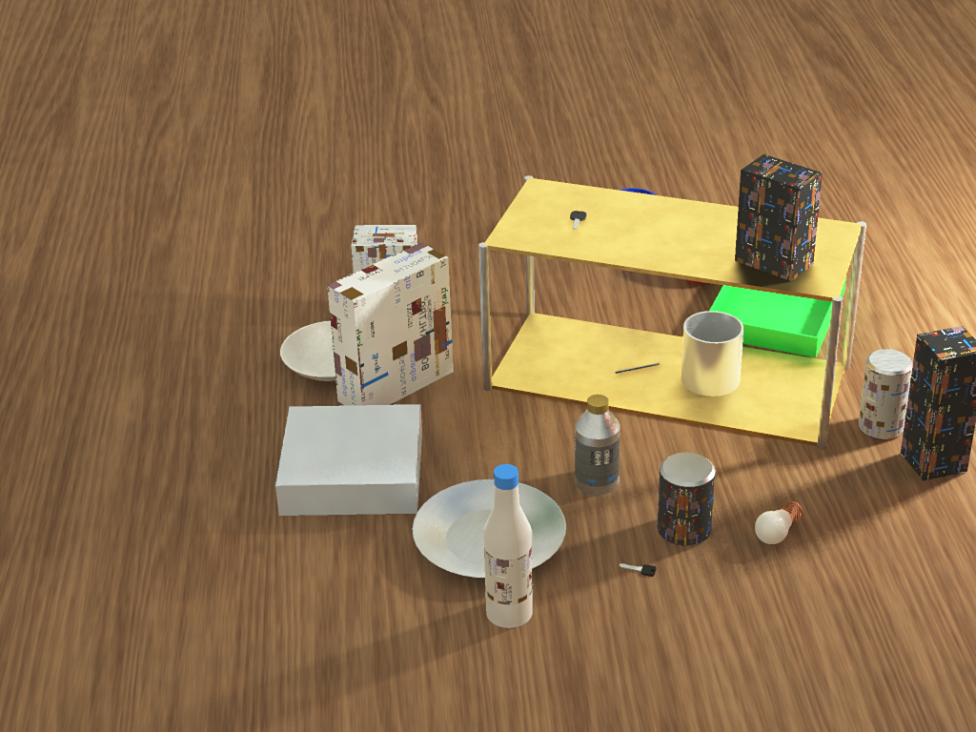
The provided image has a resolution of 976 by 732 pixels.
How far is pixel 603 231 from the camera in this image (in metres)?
2.499

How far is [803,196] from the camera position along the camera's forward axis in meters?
2.303

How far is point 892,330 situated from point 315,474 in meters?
0.990

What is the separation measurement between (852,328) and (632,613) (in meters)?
0.668

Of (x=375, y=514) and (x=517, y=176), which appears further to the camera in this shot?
(x=517, y=176)

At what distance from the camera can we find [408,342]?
2558mm

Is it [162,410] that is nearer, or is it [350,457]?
[350,457]

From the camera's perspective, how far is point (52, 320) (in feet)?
9.228

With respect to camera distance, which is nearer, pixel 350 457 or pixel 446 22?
pixel 350 457

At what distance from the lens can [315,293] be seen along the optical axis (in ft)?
9.398

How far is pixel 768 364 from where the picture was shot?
264.1cm

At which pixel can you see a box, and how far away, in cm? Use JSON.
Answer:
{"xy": [392, 327], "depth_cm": 251.9}

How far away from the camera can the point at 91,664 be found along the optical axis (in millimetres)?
2135

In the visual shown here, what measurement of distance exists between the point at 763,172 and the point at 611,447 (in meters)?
0.435

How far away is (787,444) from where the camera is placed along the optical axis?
2.480 metres

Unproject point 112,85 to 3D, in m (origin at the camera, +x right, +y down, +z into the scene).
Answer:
(-0.796, -0.596, 3.581)

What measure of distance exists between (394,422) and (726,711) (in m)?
0.682

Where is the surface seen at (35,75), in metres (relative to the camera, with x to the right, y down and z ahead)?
(-0.973, -0.625, 3.631)
